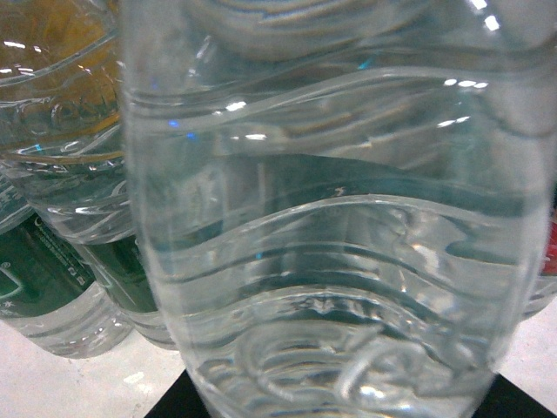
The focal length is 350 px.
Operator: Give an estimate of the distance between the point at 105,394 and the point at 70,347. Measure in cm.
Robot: 3.7 cm.
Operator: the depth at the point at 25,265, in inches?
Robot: 5.6 in.
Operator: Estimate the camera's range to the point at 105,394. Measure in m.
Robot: 0.210 m.
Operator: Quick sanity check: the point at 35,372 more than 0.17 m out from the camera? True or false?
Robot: True.
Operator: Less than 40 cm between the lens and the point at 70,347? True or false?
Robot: True.
